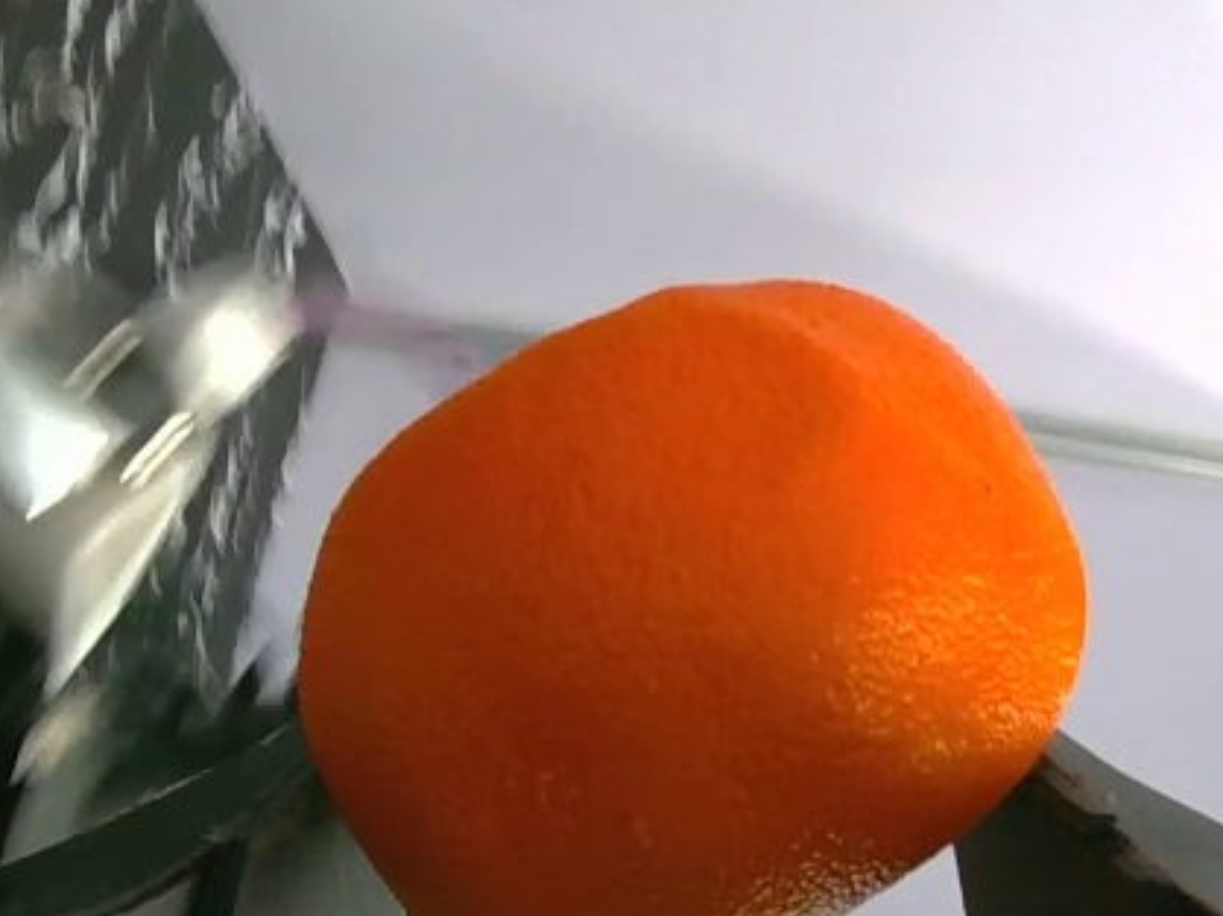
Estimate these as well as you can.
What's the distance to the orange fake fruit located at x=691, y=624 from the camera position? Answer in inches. 3.6 inches
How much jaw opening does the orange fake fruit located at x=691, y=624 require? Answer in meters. 0.071 meters
